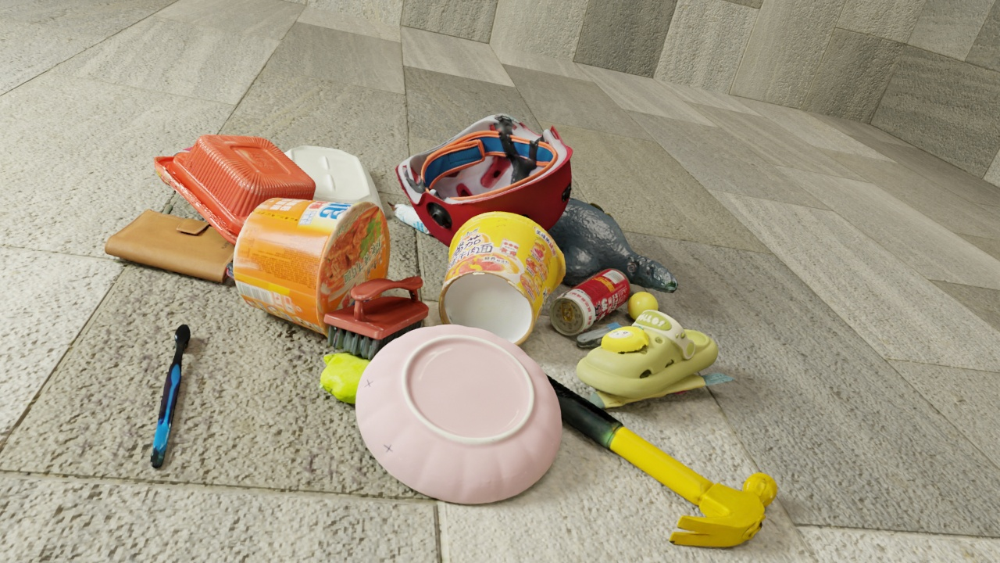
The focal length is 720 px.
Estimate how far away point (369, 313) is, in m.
0.714
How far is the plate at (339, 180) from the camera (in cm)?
110.1
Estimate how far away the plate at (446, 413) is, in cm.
64.9
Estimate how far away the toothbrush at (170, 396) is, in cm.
63.0
